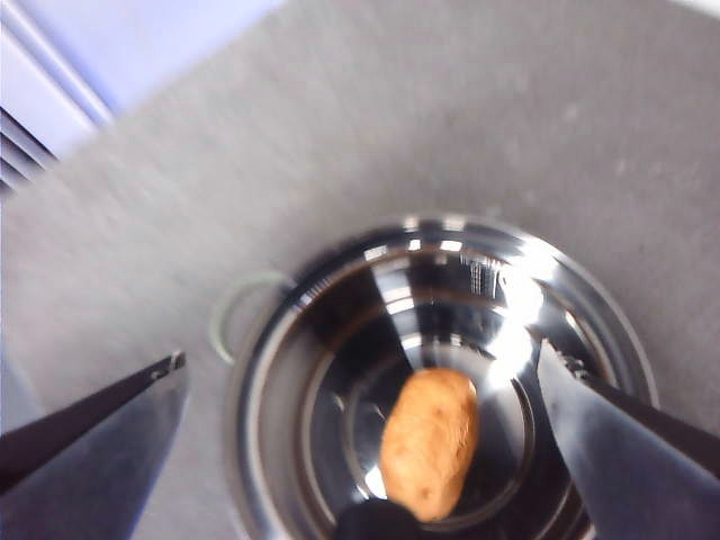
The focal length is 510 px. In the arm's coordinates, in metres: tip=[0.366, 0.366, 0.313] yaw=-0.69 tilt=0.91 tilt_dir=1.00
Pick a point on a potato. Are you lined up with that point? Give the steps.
Potato: pixel (429, 444)
Spot straight below the gripper: (413, 476)
Offset right in the image ≈ 0.010 m
Offset up in the image ≈ 0.017 m
Image right, in the arm's axes = (cos(yaw), sin(yaw)) = (cos(-0.69), sin(-0.69)) = (0.771, -0.637)
Image up, in the arm's axes = (-sin(yaw), cos(yaw)) = (0.637, 0.771)
Move = offset right * image right + offset up * image up = 0.010 * (0.771, -0.637) + 0.017 * (0.637, 0.771) = (0.019, 0.007) m
Target = tip + move = (0.366, 0.366) + (0.019, 0.007) = (0.385, 0.373) m
Distance to move = sqrt(0.019^2 + 0.007^2) = 0.02025 m
Lined up (within 0.02 m)? 0.02025 >= 0.02, so no
